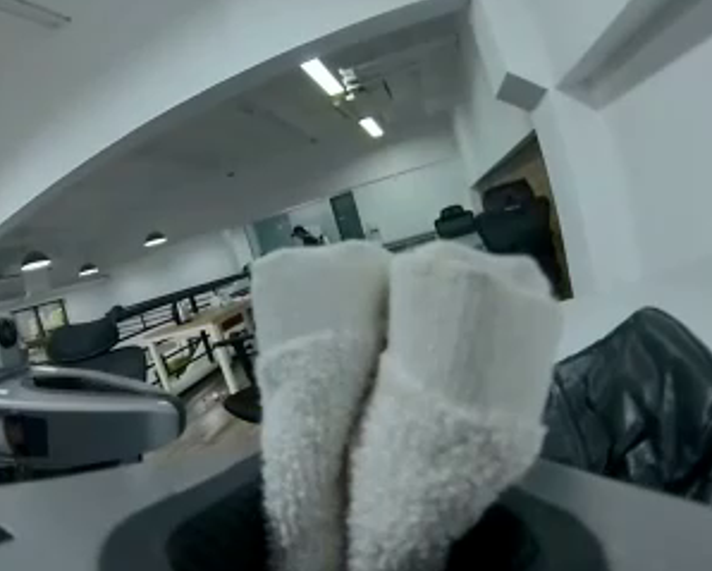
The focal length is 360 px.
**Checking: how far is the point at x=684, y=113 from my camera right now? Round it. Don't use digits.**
seventy-seven centimetres

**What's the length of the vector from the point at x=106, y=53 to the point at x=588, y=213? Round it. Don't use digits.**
three hundred nineteen centimetres

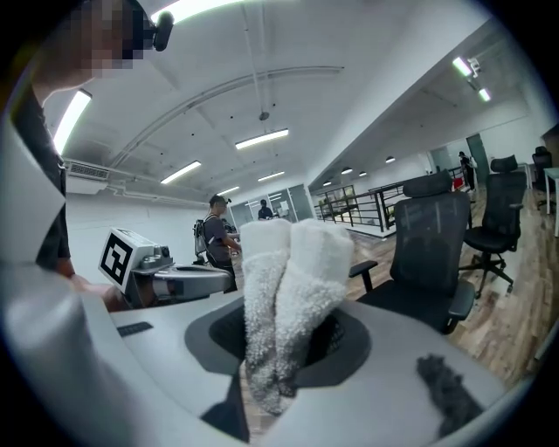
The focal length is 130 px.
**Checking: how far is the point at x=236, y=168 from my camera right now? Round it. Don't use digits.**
five hundred twenty-four centimetres

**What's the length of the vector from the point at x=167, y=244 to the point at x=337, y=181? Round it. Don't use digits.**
seven hundred twenty-five centimetres

